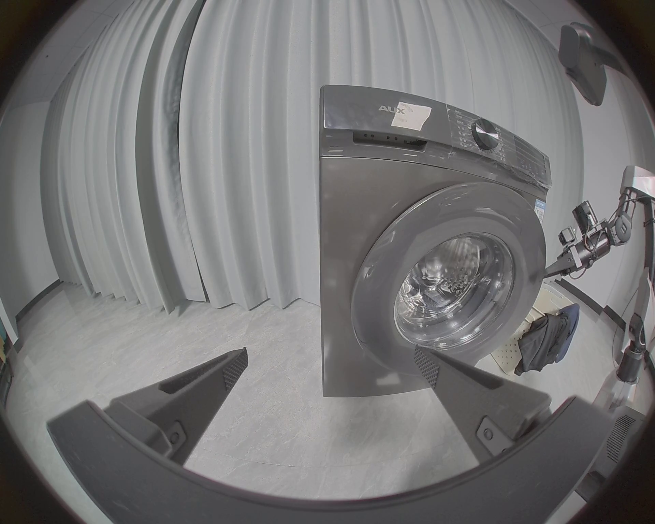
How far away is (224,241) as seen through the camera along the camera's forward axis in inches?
32.81

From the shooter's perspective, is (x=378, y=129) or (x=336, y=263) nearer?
(x=378, y=129)

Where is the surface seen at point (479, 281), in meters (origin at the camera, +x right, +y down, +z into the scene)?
(0.416, 0.056, 0.390)

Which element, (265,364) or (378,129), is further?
(265,364)

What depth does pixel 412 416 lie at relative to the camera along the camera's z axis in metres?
0.45

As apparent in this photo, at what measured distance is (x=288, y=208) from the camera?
827 mm

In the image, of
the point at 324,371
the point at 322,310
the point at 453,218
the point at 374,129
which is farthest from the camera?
the point at 324,371

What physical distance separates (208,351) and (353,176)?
3.032 feet

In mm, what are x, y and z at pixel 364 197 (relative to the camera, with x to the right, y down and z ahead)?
(61, -103, 272)

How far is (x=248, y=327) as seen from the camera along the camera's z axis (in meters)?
0.86

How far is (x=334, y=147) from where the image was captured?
0.24m

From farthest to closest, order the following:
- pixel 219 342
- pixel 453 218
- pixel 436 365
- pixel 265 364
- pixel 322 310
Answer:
pixel 219 342 → pixel 265 364 → pixel 322 310 → pixel 453 218 → pixel 436 365

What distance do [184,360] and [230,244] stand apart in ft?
1.97

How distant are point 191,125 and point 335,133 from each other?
2.830 feet

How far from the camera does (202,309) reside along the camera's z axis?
957mm

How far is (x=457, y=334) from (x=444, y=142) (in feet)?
1.49

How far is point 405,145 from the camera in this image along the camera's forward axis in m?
0.23

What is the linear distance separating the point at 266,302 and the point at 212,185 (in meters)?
0.73

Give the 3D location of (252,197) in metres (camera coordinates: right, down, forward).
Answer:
(-0.356, -0.309, 0.794)

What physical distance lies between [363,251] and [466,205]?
0.20 metres

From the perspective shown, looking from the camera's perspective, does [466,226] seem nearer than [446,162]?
No

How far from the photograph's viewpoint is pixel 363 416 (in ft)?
1.55

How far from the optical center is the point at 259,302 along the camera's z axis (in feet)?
3.33
